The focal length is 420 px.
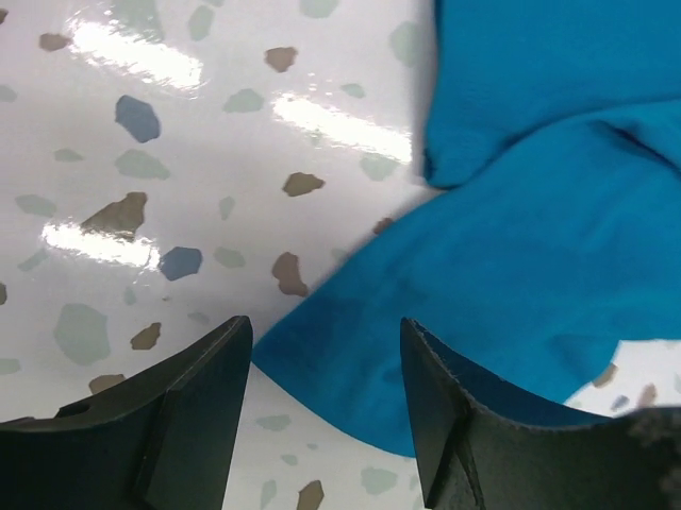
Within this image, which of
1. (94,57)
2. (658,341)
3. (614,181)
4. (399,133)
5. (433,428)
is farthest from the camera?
(658,341)

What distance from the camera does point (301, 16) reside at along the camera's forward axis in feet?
0.472

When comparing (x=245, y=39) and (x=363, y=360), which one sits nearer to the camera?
(x=245, y=39)

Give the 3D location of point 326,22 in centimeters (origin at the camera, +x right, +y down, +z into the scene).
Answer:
(-0.8, -8.4, 14.6)

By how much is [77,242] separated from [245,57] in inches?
3.40

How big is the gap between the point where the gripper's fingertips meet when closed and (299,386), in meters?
0.039

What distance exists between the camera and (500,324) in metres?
0.173

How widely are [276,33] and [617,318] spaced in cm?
18.8

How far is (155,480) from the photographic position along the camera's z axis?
0.237ft

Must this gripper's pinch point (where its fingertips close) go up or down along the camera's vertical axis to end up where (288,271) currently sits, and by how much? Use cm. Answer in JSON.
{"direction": "up", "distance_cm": 1.9}

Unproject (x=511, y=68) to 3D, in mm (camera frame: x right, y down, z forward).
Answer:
(66, -76, 164)

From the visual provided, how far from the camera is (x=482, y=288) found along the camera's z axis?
0.175 m

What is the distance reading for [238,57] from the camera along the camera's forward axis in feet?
0.464

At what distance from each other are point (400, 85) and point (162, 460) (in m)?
0.143

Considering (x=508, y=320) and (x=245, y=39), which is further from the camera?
(x=508, y=320)

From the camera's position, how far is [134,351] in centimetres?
15.5

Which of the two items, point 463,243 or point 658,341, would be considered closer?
point 463,243

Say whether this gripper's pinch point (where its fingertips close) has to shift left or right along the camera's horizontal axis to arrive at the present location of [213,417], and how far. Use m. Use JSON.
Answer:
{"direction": "left", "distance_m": 0.026}

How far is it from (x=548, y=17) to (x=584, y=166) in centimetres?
6.3

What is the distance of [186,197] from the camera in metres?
0.147

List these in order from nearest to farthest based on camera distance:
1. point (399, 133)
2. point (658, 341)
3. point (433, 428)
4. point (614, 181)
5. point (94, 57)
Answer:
point (433, 428) → point (94, 57) → point (399, 133) → point (614, 181) → point (658, 341)

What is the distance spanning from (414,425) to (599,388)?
157 millimetres

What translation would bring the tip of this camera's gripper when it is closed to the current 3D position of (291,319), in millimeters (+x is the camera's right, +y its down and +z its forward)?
(-14, 0, 18)

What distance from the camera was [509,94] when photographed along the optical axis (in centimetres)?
16.7

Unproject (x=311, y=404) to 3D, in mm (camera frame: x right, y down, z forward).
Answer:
(-15, 62, 175)

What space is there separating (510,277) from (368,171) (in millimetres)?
77

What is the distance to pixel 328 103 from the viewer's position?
0.153 m
